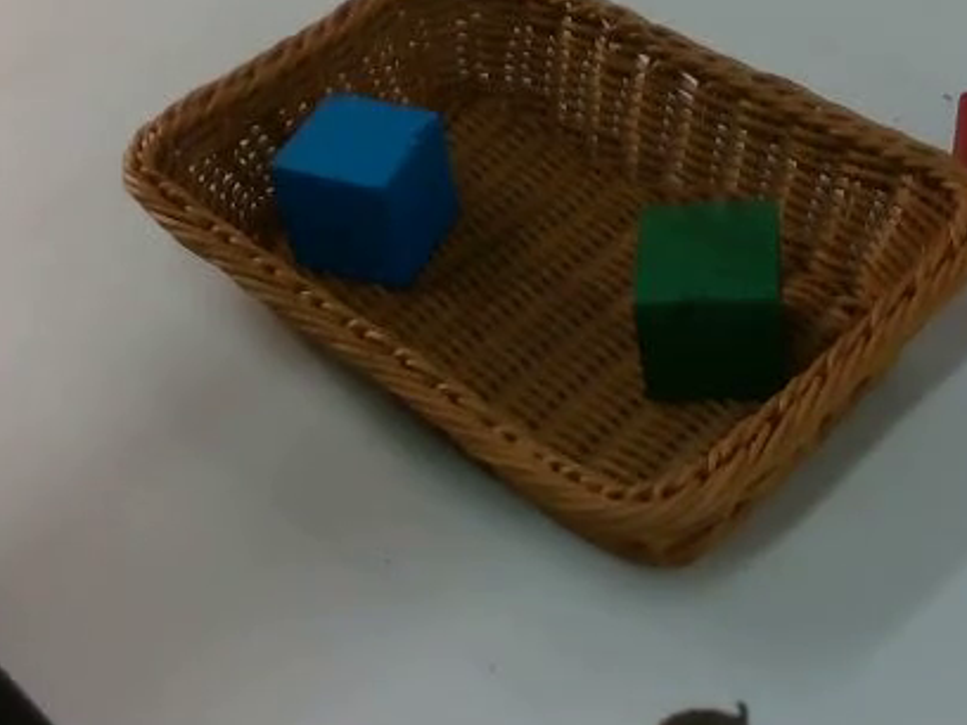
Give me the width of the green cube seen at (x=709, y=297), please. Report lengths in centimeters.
4.7 centimeters

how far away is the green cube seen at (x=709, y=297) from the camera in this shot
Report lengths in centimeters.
46.9 centimeters

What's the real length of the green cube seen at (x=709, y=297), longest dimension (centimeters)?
7.0 centimeters

